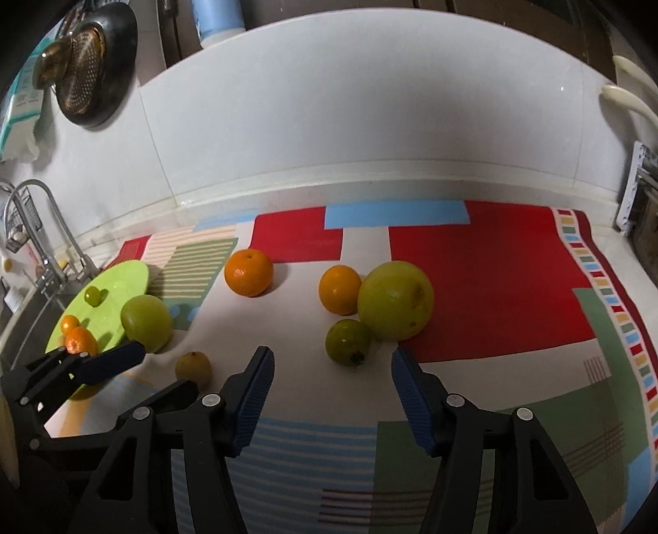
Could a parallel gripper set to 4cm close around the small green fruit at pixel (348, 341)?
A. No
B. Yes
B. Yes
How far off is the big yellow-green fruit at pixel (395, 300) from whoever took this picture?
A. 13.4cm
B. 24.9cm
A. 13.4cm
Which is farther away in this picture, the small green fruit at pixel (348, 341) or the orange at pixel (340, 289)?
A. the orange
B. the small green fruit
A. the orange
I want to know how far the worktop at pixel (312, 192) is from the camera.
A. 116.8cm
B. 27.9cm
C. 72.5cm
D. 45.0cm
B. 27.9cm
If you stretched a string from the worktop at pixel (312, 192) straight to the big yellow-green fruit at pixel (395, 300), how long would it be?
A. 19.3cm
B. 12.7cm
A. 19.3cm
